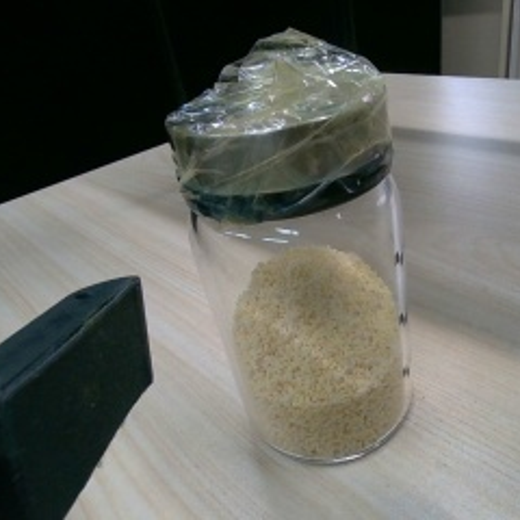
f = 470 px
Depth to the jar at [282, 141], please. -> Around 3.8 inches.
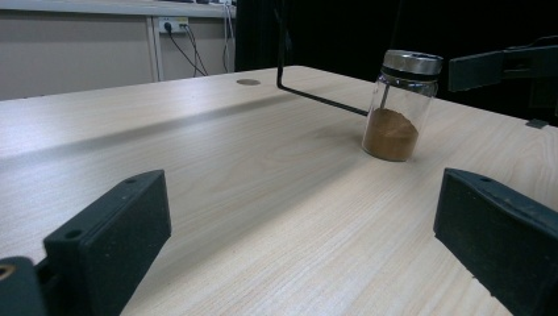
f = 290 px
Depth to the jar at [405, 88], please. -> Around 10.8 inches.
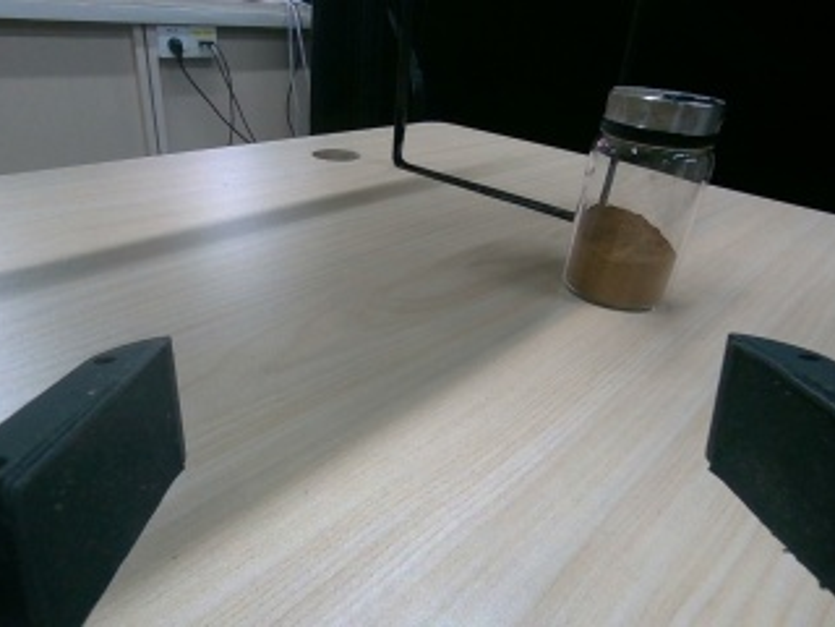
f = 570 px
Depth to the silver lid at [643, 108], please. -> Around 10.3 inches.
